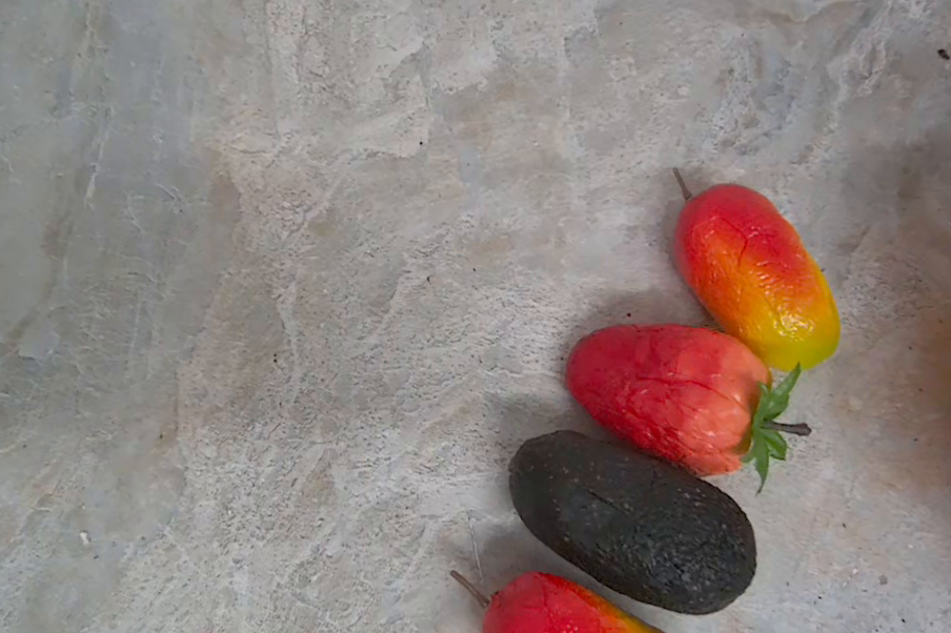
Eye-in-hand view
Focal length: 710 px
Query: Judging by the image, which way, down or up, should the strawberry at pixel (679, 389) go to reach the avocado?
Result: down
Query: Quick check: is the avocado more than 100 millimetres wide?
Result: no
Query: Quick one: the strawberry at pixel (679, 389) wider than 30 millimetres?
Result: yes
